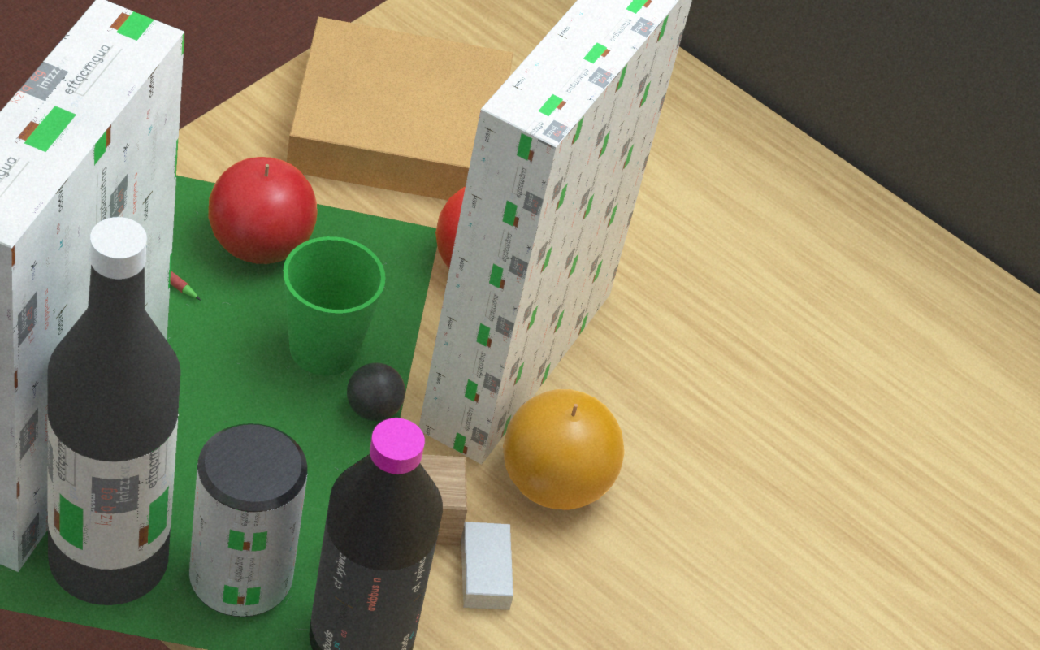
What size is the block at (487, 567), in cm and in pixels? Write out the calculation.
Real size ≈ 5.9 cm
Edges: (486, 523), (488, 608)
Size in pixels = √((488 − 486)² + (608 − 523)²) = 85 px
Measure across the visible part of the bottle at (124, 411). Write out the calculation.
Real size ≈ 7.4 cm
Edges: (47, 407), (177, 415)
Size in pixels = √((177 − 47)² + (415 − 407)²) = 130 px
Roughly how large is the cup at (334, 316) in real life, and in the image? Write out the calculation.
Real size ≈ 9.5 cm
Edges: (334, 236), (334, 374)
Size in pixels = 374 − 236 = 138 px
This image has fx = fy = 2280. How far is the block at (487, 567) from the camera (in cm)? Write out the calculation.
Depth = focal length × real size / size in pixels = 2280 × 5.9 / 85 = 158.3 cm
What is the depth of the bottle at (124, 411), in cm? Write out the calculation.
Depth = focal length × real size / size in pixels = 2280 × 7.4 / 130 = 129.8 cm
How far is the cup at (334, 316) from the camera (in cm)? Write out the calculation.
Depth = focal length × real size / size in pixels = 2280 × 9.5 / 138 = 157.0 cm
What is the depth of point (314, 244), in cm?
155.2
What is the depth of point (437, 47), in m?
1.756
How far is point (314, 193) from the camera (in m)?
1.619
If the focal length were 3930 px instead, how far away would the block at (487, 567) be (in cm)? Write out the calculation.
Depth = focal length × real size / size in pixels = 3930 × 5.9 / 85 = 272.8 cm
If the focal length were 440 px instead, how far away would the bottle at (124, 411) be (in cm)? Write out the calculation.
Depth = focal length × real size / size in pixels = 440 × 7.4 / 130 = 25.0 cm
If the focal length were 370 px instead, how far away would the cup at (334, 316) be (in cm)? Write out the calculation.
Depth = focal length × real size / size in pixels = 370 × 9.5 / 138 = 25.5 cm
